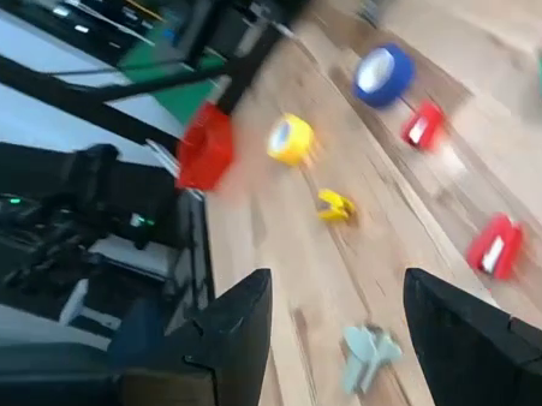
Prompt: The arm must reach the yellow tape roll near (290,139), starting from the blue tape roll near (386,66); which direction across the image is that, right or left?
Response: left

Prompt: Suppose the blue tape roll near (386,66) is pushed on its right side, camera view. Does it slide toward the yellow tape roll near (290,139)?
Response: yes

